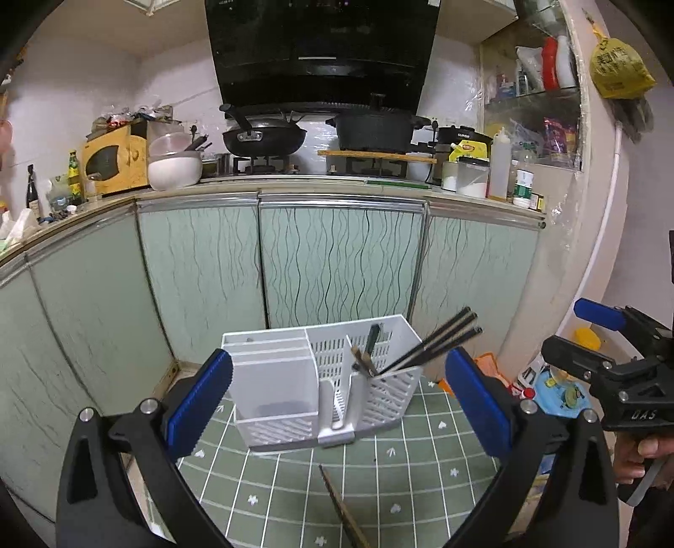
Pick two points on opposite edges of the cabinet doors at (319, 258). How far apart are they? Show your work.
True size ≈ 49.8 cm
Endpoints: (262, 261), (421, 255)
Size in the image = sqrt((421 - 262)^2 + (261 - 255)^2) = 159 px
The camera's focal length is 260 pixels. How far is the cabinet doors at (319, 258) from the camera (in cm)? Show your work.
Distance from the camera = focal length * true size / size in the image = 260 * 49.8 / 159 = 81.4 cm
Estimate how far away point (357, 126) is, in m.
0.833
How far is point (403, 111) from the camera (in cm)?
108.6
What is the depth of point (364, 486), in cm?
31.8
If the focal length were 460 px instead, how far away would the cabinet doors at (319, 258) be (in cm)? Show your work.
Distance from the camera = focal length * true size / size in the image = 460 * 49.8 / 159 = 144.1 cm
